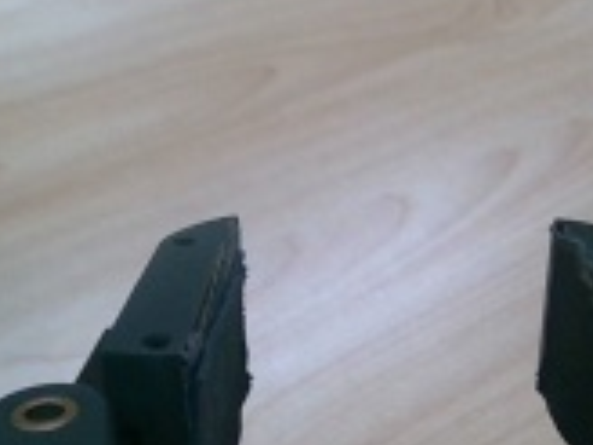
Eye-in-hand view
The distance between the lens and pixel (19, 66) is 26 cm.
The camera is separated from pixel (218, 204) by 25 cm.
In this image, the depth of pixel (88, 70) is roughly 27 cm.
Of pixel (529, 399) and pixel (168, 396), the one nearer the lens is pixel (168, 396).
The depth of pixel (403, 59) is 30 cm.
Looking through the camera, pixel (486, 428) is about 24 cm away.
